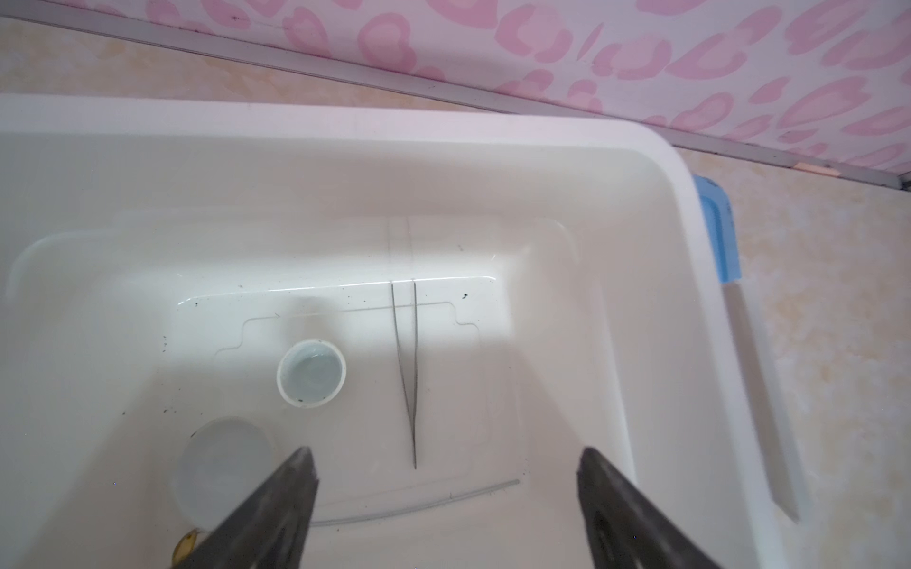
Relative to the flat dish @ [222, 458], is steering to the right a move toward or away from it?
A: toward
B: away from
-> B
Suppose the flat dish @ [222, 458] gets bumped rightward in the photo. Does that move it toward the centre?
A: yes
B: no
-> A
